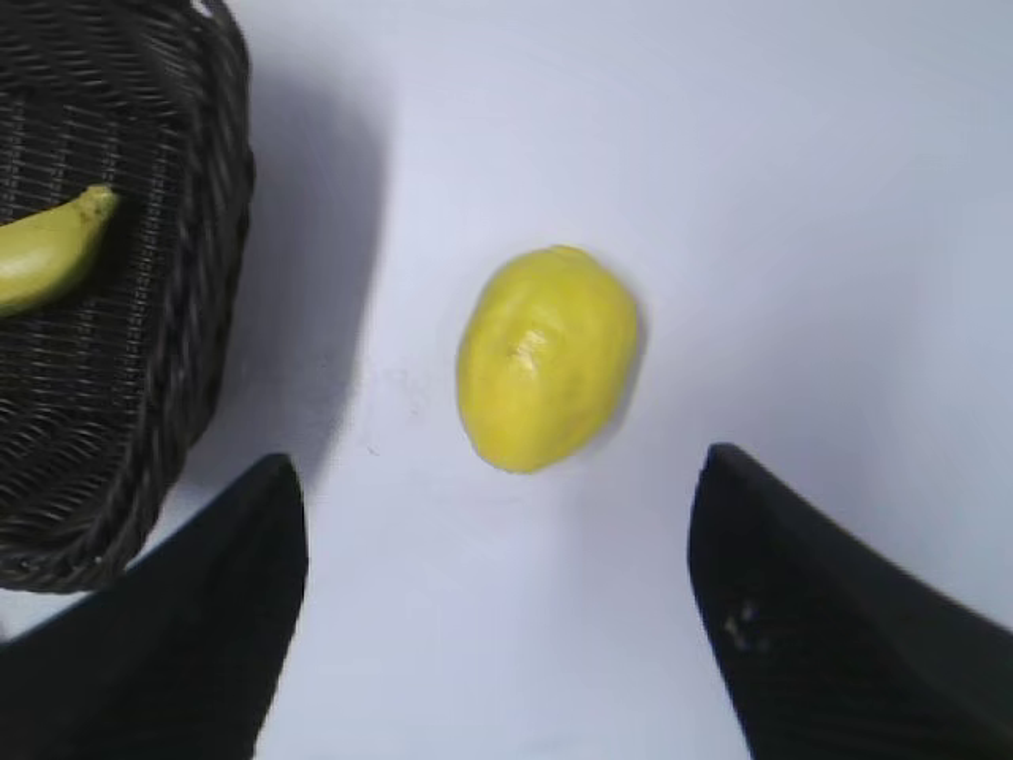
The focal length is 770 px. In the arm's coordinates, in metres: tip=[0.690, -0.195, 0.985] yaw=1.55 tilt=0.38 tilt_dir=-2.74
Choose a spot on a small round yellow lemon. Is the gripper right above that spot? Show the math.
Small round yellow lemon: pixel (546, 358)
Where the gripper would land: (564, 390)
Gap right in the image ≈ -0.006 m
Gap up in the image ≈ 0.012 m
Image right, in the arm's axes = (cos(yaw), sin(yaw)) = (cos(1.55), sin(1.55)) = (0.021, 1.000)
Image up, in the arm's axes = (-sin(yaw), cos(yaw)) = (-1.000, 0.021)
Move = gap right × image right + gap up × image up = -0.006 × (0.021, 1.000) + 0.012 × (-1.000, 0.021) = (-0.012, -0.006) m
Goal = tip + move = (0.690, -0.195) + (-0.012, -0.006) = (0.678, -0.201) m
Distance to move = √((-0.012)² + (-0.006)²) = 0.013 m
Lined up (within 0.02 m)? 0.013 < 0.02, so yes
